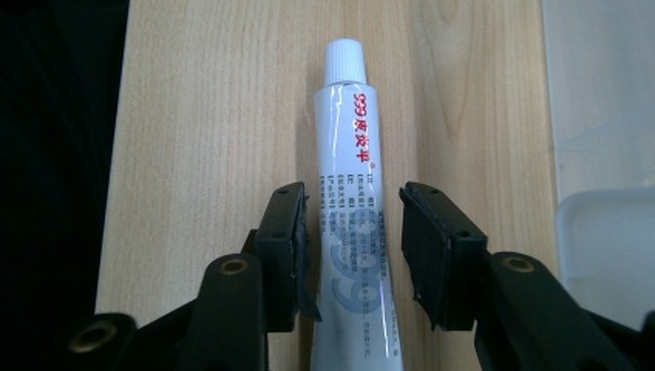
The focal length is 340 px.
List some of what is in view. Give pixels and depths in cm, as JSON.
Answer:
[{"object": "white tube", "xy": [351, 147], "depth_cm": 10.4}]

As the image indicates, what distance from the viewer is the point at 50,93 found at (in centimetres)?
12.5

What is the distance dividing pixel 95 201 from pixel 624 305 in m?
0.193

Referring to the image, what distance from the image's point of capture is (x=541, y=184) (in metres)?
0.126

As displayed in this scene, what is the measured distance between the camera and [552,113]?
13.0 cm

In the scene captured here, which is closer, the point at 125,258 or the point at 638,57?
the point at 125,258

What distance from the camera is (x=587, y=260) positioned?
122mm

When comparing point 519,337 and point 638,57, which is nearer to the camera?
point 519,337

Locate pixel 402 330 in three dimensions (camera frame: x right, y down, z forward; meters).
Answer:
(0.026, 0.050, 0.116)

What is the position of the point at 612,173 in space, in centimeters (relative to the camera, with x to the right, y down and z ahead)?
(10.9, -0.4, 12.7)

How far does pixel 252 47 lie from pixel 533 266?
11.7 centimetres

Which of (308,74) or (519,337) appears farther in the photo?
(308,74)

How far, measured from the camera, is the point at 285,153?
123 mm

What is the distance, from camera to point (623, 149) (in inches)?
5.08

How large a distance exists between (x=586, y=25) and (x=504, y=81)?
4.4cm

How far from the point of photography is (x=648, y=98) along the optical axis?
0.133m

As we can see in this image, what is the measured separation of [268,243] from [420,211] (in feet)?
0.123

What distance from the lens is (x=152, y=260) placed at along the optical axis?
115mm
